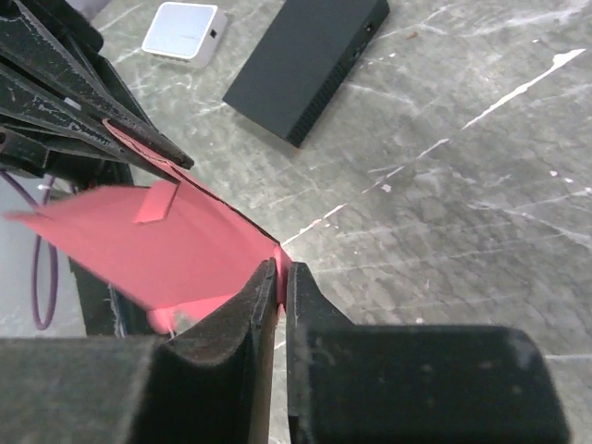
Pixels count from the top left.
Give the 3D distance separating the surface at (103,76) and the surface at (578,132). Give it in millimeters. About 310 millimeters.
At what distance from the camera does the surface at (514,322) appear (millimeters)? Approximately 275 millimeters.
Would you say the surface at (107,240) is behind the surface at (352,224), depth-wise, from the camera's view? No.
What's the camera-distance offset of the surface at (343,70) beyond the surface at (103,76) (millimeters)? My estimate is 185 millimeters.
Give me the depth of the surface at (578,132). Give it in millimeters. Depth: 283 millimeters.
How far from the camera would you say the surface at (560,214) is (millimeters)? Looks like 277 millimeters.
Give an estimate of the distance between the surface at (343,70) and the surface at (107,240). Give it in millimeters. Roughly 265 millimeters.
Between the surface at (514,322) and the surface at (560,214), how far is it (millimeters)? Close to 82 millimeters.
